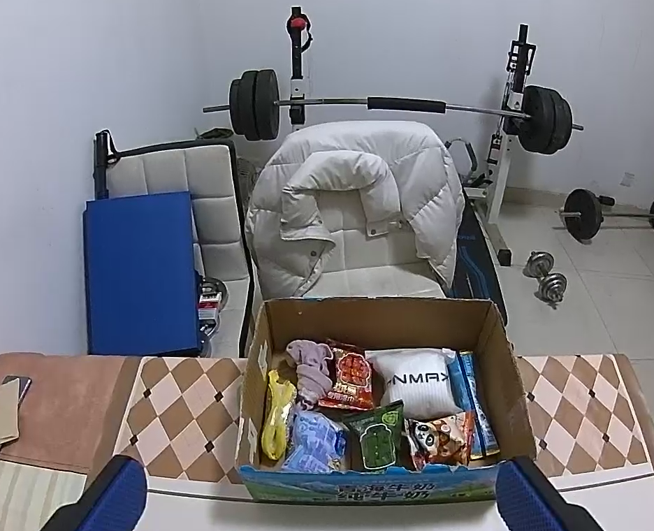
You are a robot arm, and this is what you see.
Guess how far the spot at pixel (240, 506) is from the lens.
It's 46.0 centimeters away.

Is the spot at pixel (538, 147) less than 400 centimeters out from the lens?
Yes.

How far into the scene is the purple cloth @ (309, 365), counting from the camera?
56.5 centimeters, roughly.

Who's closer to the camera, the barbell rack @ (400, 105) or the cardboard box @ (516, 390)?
It's the cardboard box.

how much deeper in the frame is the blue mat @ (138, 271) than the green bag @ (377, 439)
It's 53.3 centimeters farther away.

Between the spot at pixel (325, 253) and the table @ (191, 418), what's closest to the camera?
the table @ (191, 418)

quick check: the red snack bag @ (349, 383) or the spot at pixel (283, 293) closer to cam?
The red snack bag @ (349, 383) is in front.

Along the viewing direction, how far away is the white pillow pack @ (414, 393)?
It's about 52.2 centimeters away.

